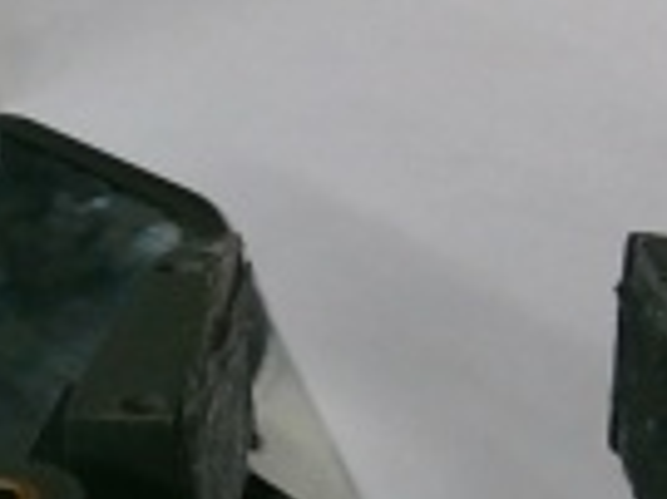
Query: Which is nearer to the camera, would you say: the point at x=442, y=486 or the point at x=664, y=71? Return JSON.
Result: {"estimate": "point at x=442, y=486"}
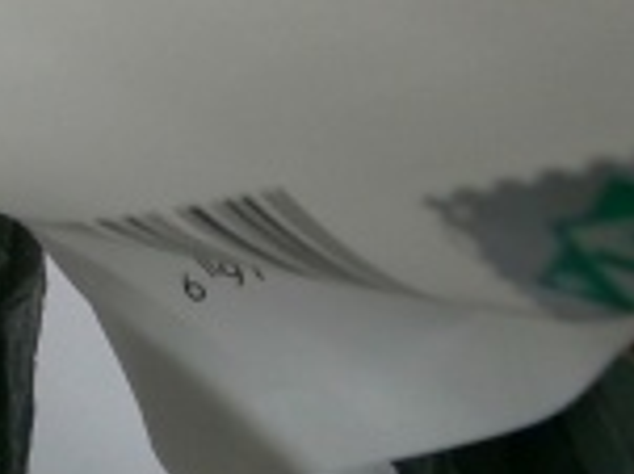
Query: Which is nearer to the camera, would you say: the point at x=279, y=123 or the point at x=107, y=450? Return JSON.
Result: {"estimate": "point at x=279, y=123"}
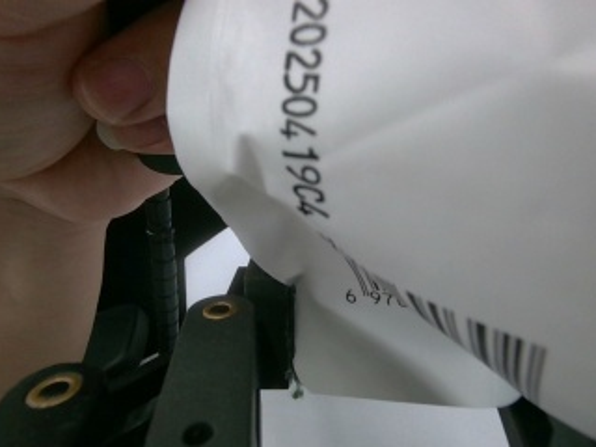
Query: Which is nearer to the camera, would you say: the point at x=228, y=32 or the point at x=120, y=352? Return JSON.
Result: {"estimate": "point at x=228, y=32"}
